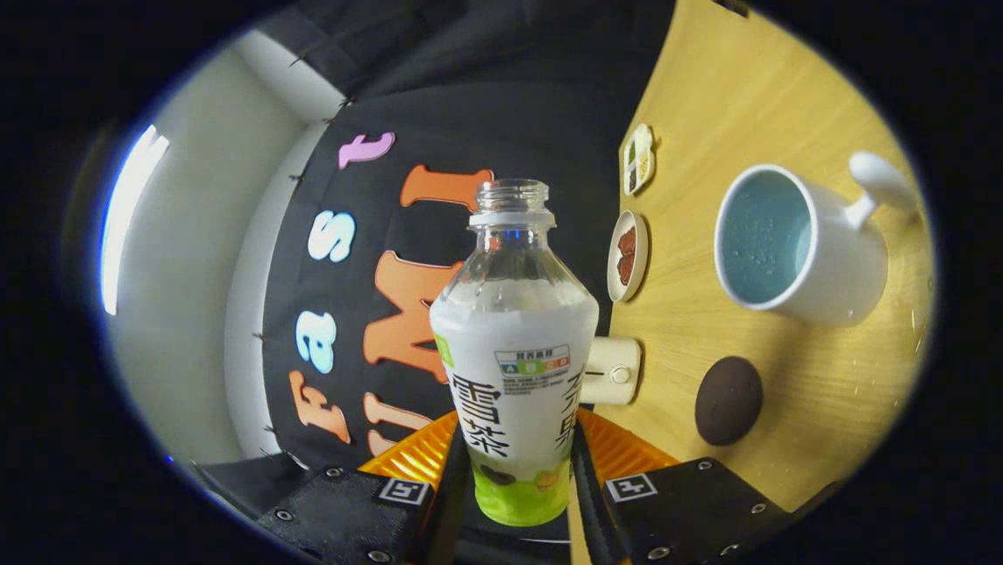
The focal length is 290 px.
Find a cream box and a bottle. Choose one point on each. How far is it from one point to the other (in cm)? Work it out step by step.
Cream box: at (611, 371), depth: about 41.5 cm
Bottle: at (514, 376), depth: about 8.1 cm
Offset across the image: about 18.5 cm
Depth offset = 41.5 - 8.1 = 33.4 cm
Total distance = sqrt(offset across the image^2 + depth offset^2) = sqrt(18.5^2 + 33.4^2) = 38.2 cm
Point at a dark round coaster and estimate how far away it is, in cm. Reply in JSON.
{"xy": [728, 400], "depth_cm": 19.0}
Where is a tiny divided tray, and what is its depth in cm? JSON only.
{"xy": [637, 157], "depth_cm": 55.2}
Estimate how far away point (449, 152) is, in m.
0.83
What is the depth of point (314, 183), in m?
0.94
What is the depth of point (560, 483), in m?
0.11
